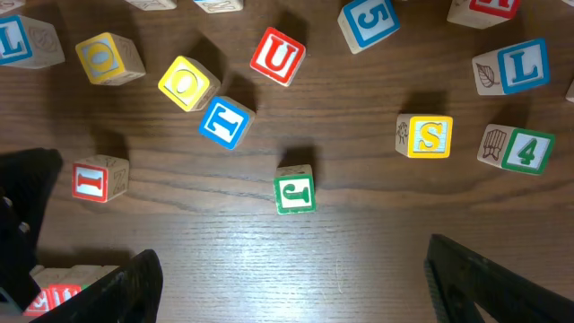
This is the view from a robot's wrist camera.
Q1. Does the end effector need a leftward or rightward shift to align with the yellow cube at (x=112, y=64)?
1: right
2: left
A1. 2

Q2. For a straight-on approach to the red-faced cube at (x=280, y=54), what lateral and vertical repositioning does the gripper need first?
1: left by 0.4 cm, then down by 5.4 cm
2: left by 0.4 cm, then up by 5.4 cm
A2. 2

Q3. Quick one: in the hand's frame, is the yellow cube at (x=112, y=64) up or down from the tool line, and how far?
1: up by 4.7 cm
2: down by 4.7 cm
A3. 1

Q4. So if I just push forward from here, do I pass within 2 cm of the green-faced cube at (x=293, y=184)?
1: Yes
2: No
A4. 2

Q5. Along the tool's pointing axis, how far past the tip is the red-faced cube at (x=280, y=54)?
1: 7.0 cm
2: 14.2 cm
A5. 2

Q6. How far back from the lens is the green-faced cube at (x=293, y=184)?
1: 22.1 cm
2: 37.6 cm
A6. 1

Q7. What is the forward (approach-axis) distance from the jaw tips to the yellow cube at (x=112, y=64)?
1: 38.4 cm
2: 23.8 cm
3: 14.8 cm
4: 61.9 cm
A7. 3

